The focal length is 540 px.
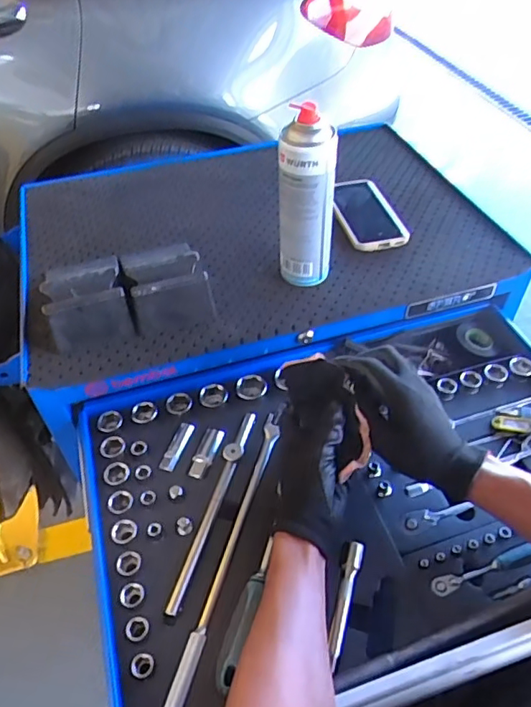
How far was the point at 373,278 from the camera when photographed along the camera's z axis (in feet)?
2.348

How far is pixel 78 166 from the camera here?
1.568 metres

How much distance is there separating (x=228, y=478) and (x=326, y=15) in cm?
135.4

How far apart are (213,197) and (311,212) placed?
0.279 meters

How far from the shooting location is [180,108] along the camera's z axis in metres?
1.396

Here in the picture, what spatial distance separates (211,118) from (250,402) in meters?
1.037

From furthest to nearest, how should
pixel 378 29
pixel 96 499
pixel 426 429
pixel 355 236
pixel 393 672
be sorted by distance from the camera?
pixel 378 29
pixel 355 236
pixel 96 499
pixel 426 429
pixel 393 672

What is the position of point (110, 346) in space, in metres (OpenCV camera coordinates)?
(-0.184, -0.008, 0.640)

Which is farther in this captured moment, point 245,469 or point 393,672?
point 245,469

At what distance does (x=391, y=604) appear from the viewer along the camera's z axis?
1.693 feet

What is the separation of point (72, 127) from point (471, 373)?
48.25 inches

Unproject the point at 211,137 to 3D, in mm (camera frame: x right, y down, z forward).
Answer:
(-149, -595, 1480)

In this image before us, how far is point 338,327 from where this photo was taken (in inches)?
26.91

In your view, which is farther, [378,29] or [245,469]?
[378,29]

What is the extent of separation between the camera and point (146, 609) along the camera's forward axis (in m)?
0.512

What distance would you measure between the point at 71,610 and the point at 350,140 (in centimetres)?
127.0

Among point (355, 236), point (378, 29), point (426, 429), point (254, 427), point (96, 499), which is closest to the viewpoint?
point (426, 429)

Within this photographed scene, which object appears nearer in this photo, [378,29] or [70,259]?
[70,259]

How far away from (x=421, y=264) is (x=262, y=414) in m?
0.299

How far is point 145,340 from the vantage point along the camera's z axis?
648 millimetres

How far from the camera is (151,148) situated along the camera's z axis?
1458 millimetres

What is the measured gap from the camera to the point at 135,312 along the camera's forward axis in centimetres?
63.2

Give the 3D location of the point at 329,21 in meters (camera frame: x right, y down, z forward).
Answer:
(0.174, -0.902, 1.461)
